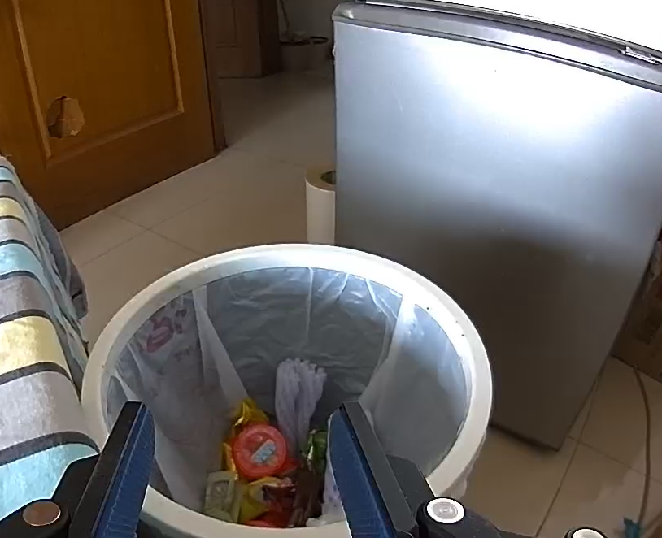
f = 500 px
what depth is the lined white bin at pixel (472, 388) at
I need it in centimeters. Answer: 26.8 cm
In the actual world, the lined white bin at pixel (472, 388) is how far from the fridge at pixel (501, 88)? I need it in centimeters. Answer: 40.0 cm
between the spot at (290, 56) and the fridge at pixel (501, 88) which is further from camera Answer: the spot at (290, 56)
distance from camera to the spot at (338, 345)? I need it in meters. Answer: 0.410 m
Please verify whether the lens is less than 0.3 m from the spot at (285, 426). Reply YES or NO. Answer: NO
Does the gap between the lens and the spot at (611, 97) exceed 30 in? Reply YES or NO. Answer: NO
